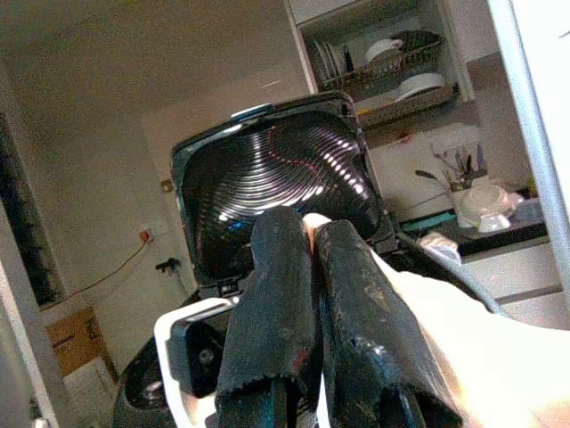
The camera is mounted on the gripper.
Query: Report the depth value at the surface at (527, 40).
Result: 34.8 cm
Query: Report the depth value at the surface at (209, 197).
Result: 89.1 cm
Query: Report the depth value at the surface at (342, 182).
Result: 83.1 cm
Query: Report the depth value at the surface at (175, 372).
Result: 18.1 cm
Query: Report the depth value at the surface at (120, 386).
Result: 60.5 cm
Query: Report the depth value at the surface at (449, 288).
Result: 13.6 cm
